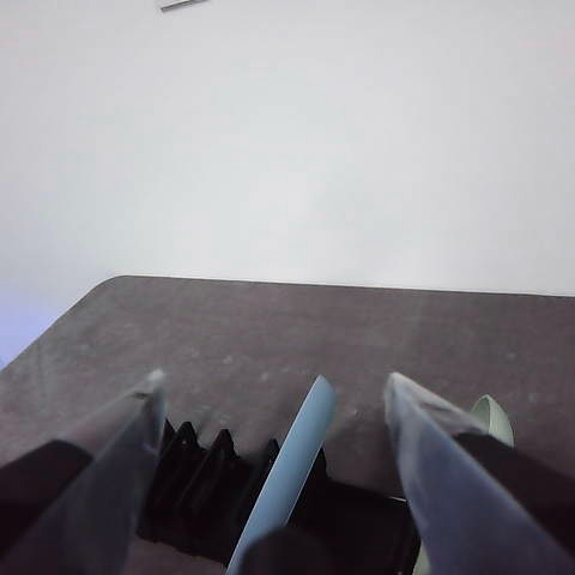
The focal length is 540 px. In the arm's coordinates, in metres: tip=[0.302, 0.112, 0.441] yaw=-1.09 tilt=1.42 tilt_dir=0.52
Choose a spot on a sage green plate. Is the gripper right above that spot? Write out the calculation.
Sage green plate: pixel (490, 418)
Going straight down, the gripper lands: below the picture
Error right in the picture ≈ 0.116 m
Error up in the picture ≈ 0.198 m
Picture right, in the arm's axes = (cos(yaw), sin(yaw)) = (cos(-1.09), sin(-1.09)) = (0.462, -0.887)
Picture up, in the arm's axes = (-sin(yaw), cos(yaw)) = (0.887, 0.462)
Move = error right × picture right + error up × picture up = 0.116 × (0.462, -0.887) + 0.198 × (0.887, 0.462) = (0.229, -0.011) m
Goal = tip + move = (0.302, 0.112) + (0.229, -0.011) = (0.531, 0.101) m
Distance to move = √(0.229² + (-0.011)²) = 0.229 m
Lined up (within 0.02 m)? 0.229 ≥ 0.02, so no
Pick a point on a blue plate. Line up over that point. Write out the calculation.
Blue plate: pixel (294, 461)
Going straight down, the gripper lands: below the picture
Error right in the picture ≈ -0.035 m
Error up in the picture ≈ 0.195 m
Picture right, in the arm's axes = (cos(yaw), sin(yaw)) = (cos(-1.09), sin(-1.09)) = (0.462, -0.887)
Picture up, in the arm's axes = (-sin(yaw), cos(yaw)) = (0.887, 0.462)
Move = error right × picture right + error up × picture up = -0.035 × (0.462, -0.887) + 0.195 × (0.887, 0.462) = (0.157, 0.121) m
Goal = tip + move = (0.302, 0.112) + (0.157, 0.121) = (0.459, 0.233) m
Distance to move = √(0.157² + 0.121²) = 0.198 m
Lined up before the move (within 0.02 m)? 0.198 ≥ 0.02, so no
